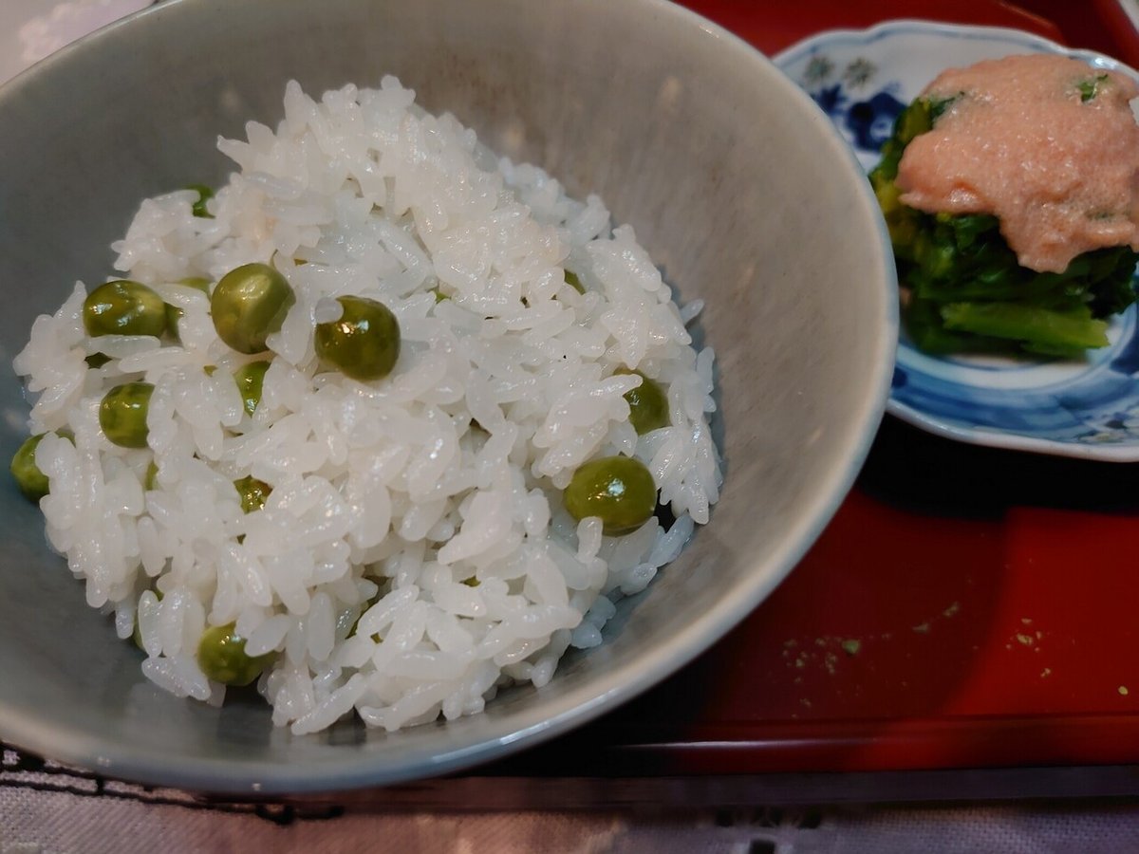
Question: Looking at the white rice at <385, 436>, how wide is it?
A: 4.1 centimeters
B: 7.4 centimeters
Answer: B: 7.4 centimeters

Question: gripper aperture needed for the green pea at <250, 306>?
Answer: 1.0 centimeters

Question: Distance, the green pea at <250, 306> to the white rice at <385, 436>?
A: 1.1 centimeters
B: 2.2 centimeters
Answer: B: 2.2 centimeters

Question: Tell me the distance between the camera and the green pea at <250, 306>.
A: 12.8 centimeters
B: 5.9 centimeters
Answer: A: 12.8 centimeters

